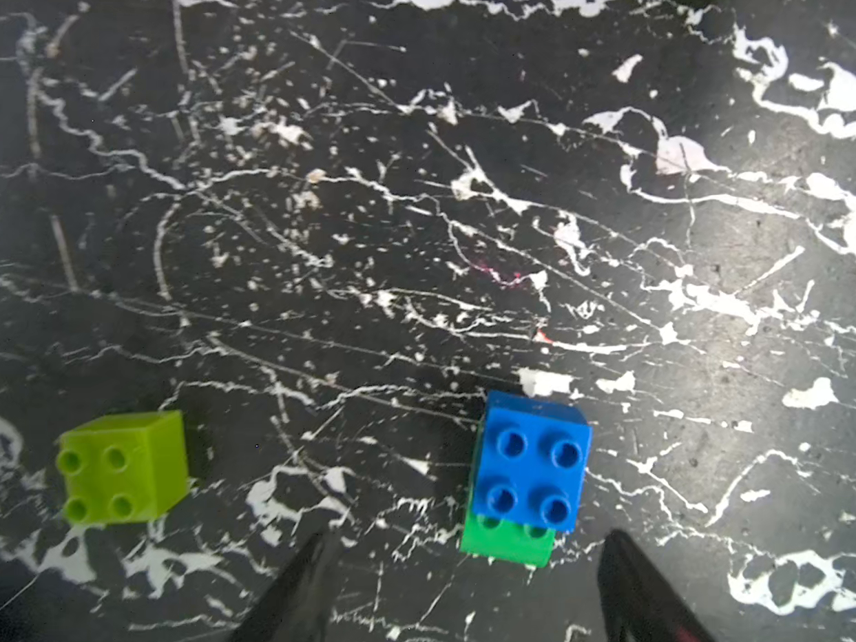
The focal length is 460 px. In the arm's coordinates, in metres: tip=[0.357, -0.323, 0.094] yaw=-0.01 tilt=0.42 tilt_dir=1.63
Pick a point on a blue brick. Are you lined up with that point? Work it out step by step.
Blue brick: at (532, 461)
Spot straight below the gripper: (477, 469)
Gap right in the image: about 0.017 m
Gap up in the image: about 0.002 m
Image right, in the arm's axes = (cos(yaw), sin(yaw)) = (cos(-0.01), sin(-0.01)) = (1.000, -0.010)
Image up, in the arm's axes = (-sin(yaw), cos(yaw)) = (0.010, 1.000)
Move = gap right * image right + gap up * image up = 0.017 * (1.000, -0.010) + 0.002 * (0.010, 1.000) = (0.017, 0.002) m
New position = tip + move = (0.357, -0.323) + (0.017, 0.002) = (0.374, -0.321) m
Length of the move = sqrt(0.017^2 + 0.002^2) = 0.017 m
Lined up (within 0.02 m)? 0.017 < 0.02, so yes
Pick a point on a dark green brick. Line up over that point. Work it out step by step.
Dark green brick: at (507, 539)
Spot straight below the gripper: (477, 469)
Gap right in the image: about 0.010 m
Gap up in the image: about -0.031 m
Image right, in the arm's axes = (cos(yaw), sin(yaw)) = (cos(-0.01), sin(-0.01)) = (1.000, -0.010)
Image up, in the arm's axes = (-sin(yaw), cos(yaw)) = (0.010, 1.000)
Move = gap right * image right + gap up * image up = 0.010 * (1.000, -0.010) + (-0.031) * (0.010, 1.000) = (0.010, -0.031) m
New position = tip + move = (0.357, -0.323) + (0.010, -0.031) = (0.367, -0.354) m
Length of the move = sqrt(0.010^2 + (-0.031)^2) = 0.033 m
Already lined up (within 0.02 m)? 0.033 >= 0.02, so no
